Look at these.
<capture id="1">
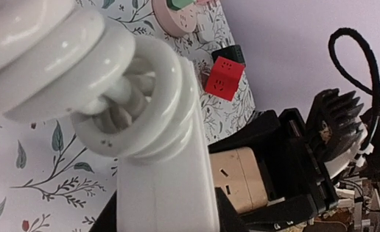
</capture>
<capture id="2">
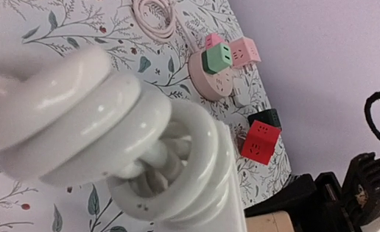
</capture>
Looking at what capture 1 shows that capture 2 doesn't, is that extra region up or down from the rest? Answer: down
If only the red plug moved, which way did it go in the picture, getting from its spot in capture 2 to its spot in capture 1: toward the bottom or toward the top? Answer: toward the top
